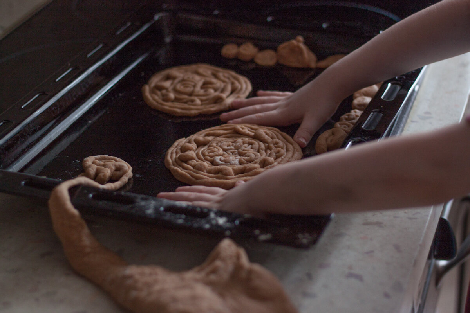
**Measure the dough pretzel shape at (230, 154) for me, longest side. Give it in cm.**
15.6 centimeters

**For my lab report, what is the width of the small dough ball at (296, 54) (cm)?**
5.8 centimeters

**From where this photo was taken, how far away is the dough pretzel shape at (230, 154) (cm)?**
77.1 centimeters

